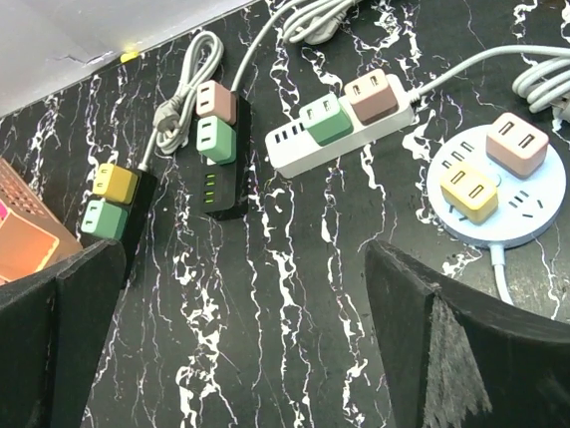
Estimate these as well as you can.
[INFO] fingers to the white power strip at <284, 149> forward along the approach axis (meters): 0.268
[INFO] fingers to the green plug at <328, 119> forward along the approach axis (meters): 0.244
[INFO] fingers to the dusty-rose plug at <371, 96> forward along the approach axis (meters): 0.249
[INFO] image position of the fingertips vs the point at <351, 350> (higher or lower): higher
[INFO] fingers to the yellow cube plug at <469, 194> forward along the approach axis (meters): 0.133
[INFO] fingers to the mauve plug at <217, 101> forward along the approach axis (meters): 0.320
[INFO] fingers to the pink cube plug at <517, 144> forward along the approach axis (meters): 0.159
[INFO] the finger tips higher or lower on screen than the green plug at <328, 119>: lower
